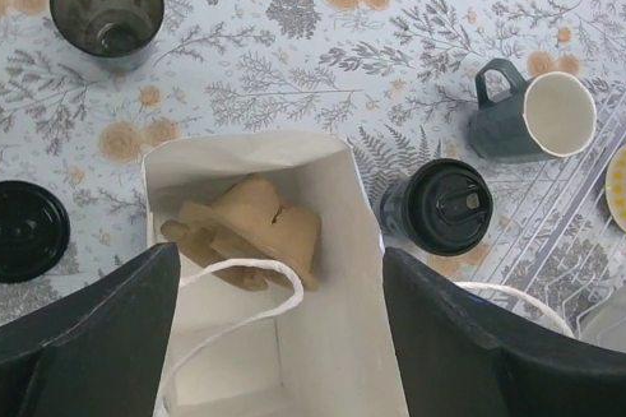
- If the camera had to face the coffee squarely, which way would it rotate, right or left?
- right
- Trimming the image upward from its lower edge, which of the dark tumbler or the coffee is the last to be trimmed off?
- the dark tumbler
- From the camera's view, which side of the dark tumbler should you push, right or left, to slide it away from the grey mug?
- right
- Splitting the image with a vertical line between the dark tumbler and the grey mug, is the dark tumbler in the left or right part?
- left
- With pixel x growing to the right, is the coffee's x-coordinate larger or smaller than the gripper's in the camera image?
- larger
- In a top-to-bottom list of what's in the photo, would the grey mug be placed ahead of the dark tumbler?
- no
